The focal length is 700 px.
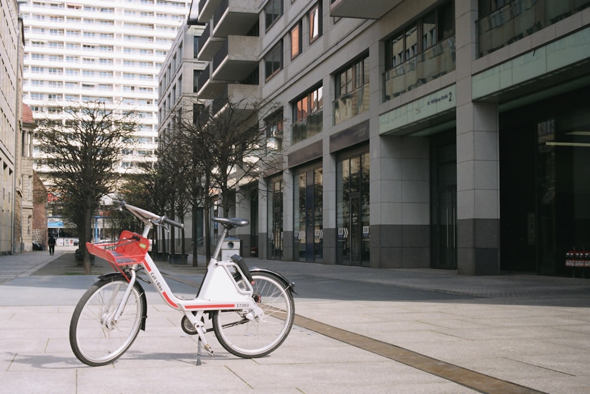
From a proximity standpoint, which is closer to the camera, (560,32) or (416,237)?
(560,32)

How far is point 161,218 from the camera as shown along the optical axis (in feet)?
18.4

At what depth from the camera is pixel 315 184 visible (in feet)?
99.6

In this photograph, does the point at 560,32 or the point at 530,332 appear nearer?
the point at 530,332

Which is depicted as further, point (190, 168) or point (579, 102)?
point (190, 168)

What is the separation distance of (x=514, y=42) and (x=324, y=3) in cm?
1360

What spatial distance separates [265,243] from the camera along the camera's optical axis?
38.1 m

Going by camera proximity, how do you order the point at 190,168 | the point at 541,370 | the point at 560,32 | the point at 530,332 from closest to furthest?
the point at 541,370 → the point at 530,332 → the point at 560,32 → the point at 190,168

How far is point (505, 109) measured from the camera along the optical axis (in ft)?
62.0

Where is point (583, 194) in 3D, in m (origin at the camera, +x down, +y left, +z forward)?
(-0.06, -6.85, 16.66)

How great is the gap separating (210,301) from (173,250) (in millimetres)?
29178

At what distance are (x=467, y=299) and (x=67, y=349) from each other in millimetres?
7269

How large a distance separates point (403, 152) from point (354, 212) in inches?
139

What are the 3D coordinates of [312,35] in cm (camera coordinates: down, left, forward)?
(-690, -77, 3011)

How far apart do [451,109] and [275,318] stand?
1385 centimetres

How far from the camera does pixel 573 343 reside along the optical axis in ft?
22.2

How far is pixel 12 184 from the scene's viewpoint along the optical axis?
55.6 meters

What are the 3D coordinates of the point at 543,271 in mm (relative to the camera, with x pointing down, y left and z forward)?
(1905, -6358, 18000)

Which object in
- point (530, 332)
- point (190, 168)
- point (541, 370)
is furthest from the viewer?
point (190, 168)

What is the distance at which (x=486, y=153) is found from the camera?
1775cm

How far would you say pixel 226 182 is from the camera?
23875 mm

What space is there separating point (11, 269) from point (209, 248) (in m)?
6.92

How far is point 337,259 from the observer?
89.5 feet
